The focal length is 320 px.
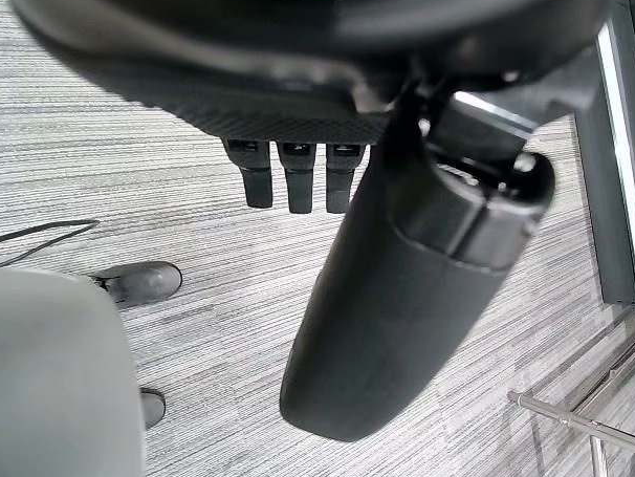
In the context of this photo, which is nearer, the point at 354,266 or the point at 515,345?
the point at 354,266

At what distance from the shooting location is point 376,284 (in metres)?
0.062

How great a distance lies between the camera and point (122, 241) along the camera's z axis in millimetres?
516

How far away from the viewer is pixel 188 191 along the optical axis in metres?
0.559

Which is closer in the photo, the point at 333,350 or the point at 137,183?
the point at 333,350

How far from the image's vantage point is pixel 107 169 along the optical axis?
51.4 centimetres

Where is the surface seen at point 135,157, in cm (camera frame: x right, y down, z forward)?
(-29.4, -13.0, 53.0)

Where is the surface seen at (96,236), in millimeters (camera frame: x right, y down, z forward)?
(-340, -3, 504)

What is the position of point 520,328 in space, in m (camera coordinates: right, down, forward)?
(0.637, 0.283, 0.969)

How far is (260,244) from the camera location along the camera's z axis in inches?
23.97

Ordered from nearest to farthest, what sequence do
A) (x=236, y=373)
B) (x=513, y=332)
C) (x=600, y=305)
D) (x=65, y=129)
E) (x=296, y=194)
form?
(x=296, y=194), (x=65, y=129), (x=236, y=373), (x=513, y=332), (x=600, y=305)

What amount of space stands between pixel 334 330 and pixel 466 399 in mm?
969

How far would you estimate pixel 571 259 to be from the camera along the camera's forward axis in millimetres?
1131

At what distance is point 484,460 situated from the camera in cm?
87.3

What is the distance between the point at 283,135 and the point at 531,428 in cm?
131.6

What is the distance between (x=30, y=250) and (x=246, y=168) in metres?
0.513

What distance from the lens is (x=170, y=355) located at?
1.760 ft

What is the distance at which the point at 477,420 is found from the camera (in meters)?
0.861

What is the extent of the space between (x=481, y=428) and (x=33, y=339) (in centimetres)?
107.9

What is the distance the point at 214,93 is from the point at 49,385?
0.092 m

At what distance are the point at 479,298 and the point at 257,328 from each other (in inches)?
22.87

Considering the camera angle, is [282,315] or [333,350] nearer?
[333,350]

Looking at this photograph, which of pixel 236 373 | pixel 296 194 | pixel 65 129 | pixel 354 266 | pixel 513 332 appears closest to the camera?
pixel 354 266
